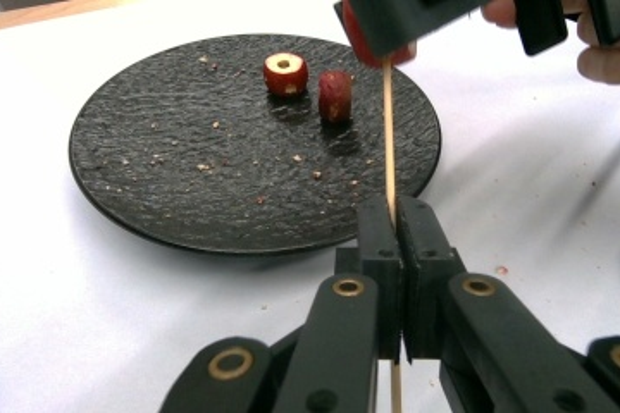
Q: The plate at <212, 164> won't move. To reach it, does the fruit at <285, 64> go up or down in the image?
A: Down.
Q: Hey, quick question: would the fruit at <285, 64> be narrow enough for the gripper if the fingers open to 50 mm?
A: Yes.
